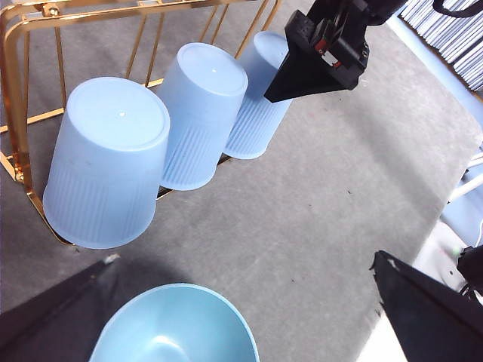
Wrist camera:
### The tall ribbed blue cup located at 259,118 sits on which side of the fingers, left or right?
Right.

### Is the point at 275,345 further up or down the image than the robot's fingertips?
Down.

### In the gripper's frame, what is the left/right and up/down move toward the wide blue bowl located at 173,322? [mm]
60 millimetres to the left / 134 millimetres down.

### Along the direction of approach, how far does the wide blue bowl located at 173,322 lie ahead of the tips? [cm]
11.7 centimetres.

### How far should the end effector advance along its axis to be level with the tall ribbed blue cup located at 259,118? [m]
0.225 metres.

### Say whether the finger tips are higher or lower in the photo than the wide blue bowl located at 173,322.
Higher.

